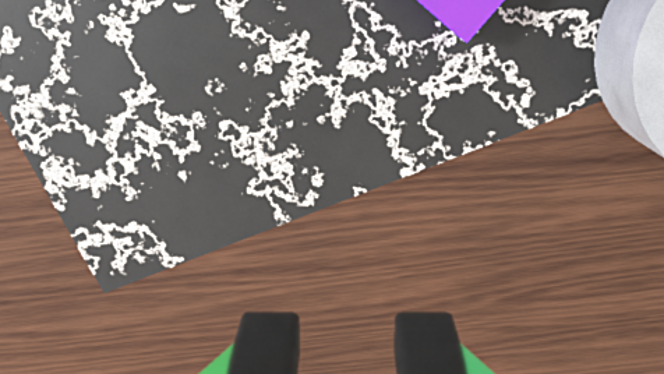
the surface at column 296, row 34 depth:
33.8 cm
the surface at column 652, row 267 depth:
37.2 cm
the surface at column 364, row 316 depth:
38.4 cm
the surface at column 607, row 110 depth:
34.7 cm
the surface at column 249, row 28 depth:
33.8 cm
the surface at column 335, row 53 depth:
34.0 cm
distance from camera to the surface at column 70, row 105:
35.1 cm
